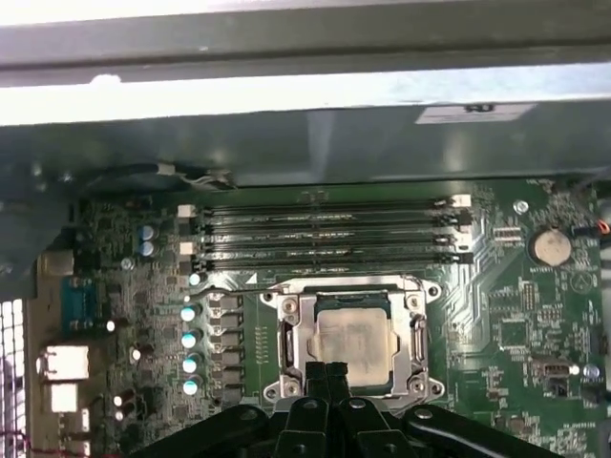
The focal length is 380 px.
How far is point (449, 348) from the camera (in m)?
0.214
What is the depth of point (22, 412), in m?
0.181
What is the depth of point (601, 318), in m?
0.213
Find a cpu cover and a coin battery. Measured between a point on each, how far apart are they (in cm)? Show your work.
Cpu cover: at (287, 346), depth ≈ 21.3 cm
Coin battery: at (551, 246), depth ≈ 20.8 cm
Offset in the image plane ≈ 15.7 cm
Depth offset = 21.3 - 20.8 = 0.5 cm
Total distance = sqrt(offset in the image plane^2 + depth offset^2) = sqrt(15.7^2 + 0.5^2) = 15.7 cm
